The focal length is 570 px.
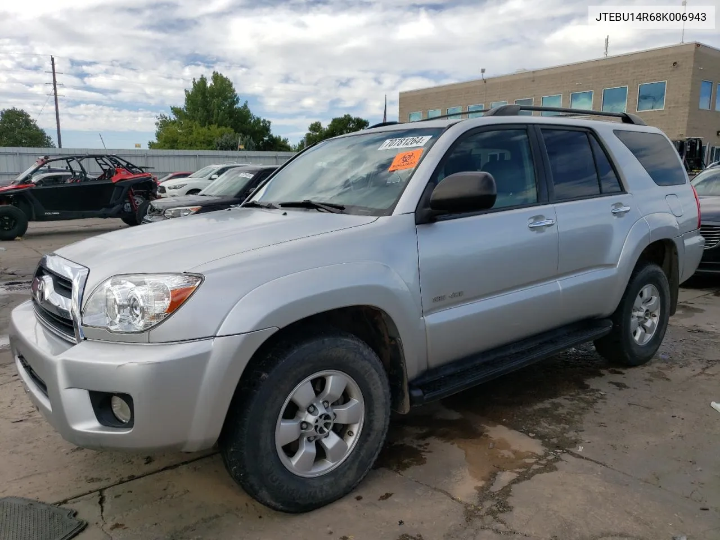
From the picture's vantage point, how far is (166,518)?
2529mm

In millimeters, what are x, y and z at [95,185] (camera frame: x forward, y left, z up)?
(13133, 6073, 1930)

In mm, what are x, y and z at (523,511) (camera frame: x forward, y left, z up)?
(2541, -728, -1073)

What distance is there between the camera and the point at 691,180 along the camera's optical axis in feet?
30.5

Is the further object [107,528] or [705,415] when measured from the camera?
[705,415]

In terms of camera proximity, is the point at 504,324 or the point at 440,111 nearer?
the point at 504,324

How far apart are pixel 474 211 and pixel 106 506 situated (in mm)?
2318

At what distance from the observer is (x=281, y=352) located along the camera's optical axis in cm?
234

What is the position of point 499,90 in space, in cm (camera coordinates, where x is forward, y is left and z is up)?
(3684, -896, 1153)

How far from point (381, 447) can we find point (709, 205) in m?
6.76

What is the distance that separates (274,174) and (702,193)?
7.04 meters

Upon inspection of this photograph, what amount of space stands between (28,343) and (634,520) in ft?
8.96

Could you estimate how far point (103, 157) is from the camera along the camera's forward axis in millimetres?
13492

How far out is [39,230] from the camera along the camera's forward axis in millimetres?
14977

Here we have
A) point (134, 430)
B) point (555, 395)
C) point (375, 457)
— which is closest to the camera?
point (134, 430)

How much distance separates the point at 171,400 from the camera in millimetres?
2121

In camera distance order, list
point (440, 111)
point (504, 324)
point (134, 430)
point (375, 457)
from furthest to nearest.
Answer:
point (440, 111) > point (504, 324) > point (375, 457) > point (134, 430)

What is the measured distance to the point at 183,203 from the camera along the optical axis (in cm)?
878

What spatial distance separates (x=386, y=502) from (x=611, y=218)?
8.02 feet

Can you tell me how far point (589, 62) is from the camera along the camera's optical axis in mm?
31891

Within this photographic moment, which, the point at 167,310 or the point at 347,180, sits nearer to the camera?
the point at 167,310

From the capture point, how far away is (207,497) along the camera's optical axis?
269 cm

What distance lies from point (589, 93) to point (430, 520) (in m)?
34.2
